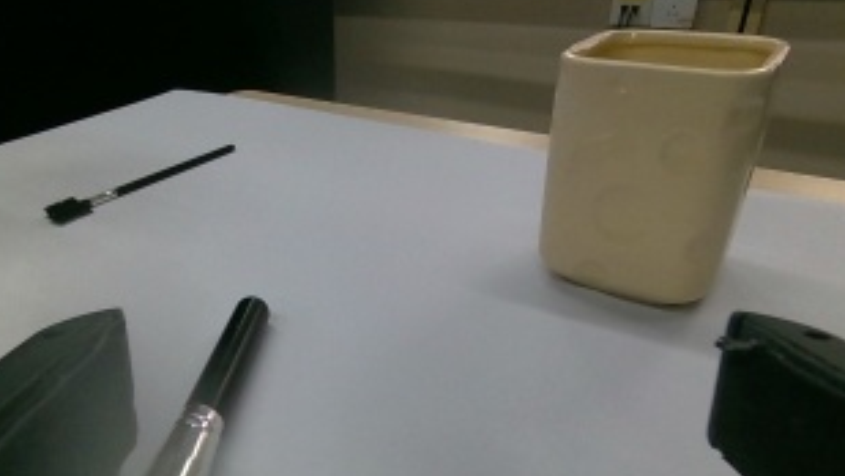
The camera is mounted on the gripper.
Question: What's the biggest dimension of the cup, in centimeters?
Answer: 13.2

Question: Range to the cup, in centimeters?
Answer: 23.0

